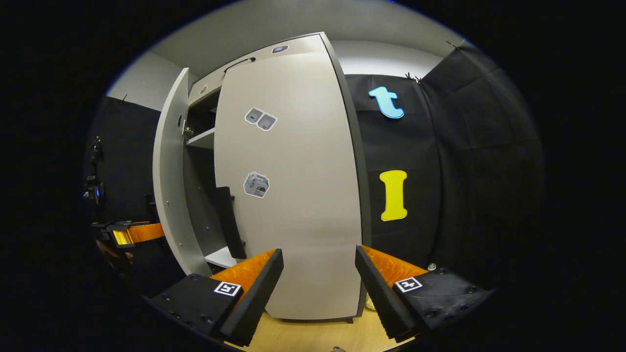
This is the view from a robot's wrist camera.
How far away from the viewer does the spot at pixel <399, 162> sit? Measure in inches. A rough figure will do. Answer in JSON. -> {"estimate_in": 30}
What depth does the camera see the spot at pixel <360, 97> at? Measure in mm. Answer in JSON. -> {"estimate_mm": 767}
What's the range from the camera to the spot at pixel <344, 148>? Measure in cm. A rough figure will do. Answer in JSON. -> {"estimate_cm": 25}
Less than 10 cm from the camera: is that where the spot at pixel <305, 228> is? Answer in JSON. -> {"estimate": false}
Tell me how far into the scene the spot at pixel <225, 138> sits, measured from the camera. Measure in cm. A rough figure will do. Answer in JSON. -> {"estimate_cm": 28}
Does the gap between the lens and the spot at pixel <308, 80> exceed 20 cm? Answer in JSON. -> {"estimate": true}
